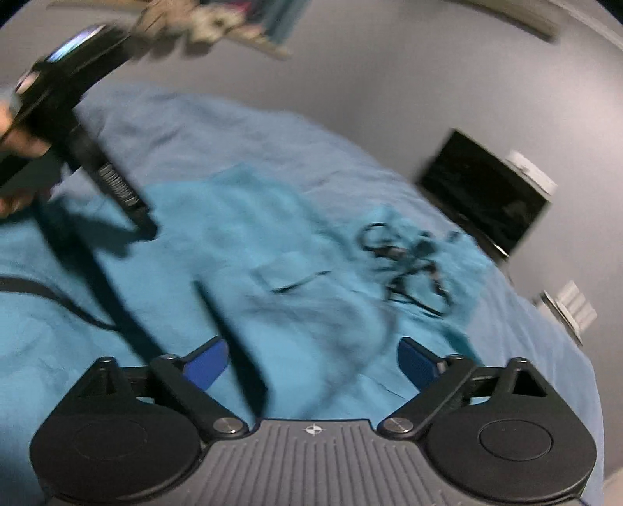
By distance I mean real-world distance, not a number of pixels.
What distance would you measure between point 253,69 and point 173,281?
210.1cm

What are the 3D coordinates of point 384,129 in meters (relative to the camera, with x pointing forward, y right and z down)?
(2.076, 0.555, -1.099)

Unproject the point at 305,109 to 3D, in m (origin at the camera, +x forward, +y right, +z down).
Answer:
(2.208, -0.075, -1.343)

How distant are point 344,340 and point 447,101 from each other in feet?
6.97

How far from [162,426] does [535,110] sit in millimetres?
2283

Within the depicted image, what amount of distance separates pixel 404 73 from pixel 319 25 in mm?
765

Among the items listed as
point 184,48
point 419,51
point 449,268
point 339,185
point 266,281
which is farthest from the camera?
point 419,51

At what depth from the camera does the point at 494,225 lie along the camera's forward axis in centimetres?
164.5

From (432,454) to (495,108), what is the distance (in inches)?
87.79

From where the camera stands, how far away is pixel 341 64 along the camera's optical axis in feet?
6.54

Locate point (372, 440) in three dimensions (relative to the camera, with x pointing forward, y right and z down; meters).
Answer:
(0.052, 0.012, 0.035)

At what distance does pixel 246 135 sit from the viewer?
2.081 ft

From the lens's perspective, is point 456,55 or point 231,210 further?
point 456,55

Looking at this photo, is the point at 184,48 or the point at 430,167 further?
the point at 430,167

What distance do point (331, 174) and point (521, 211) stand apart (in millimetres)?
1530

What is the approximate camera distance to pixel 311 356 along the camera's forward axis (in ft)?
0.86

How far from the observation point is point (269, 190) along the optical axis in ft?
1.40

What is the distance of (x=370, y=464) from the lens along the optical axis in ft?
0.15

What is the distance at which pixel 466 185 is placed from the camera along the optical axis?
1.71 m

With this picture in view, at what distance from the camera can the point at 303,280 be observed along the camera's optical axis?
338mm

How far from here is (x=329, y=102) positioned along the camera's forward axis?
7.200 feet

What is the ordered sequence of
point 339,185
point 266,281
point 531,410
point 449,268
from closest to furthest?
point 531,410 < point 266,281 < point 449,268 < point 339,185

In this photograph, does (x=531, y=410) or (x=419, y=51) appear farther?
(x=419, y=51)
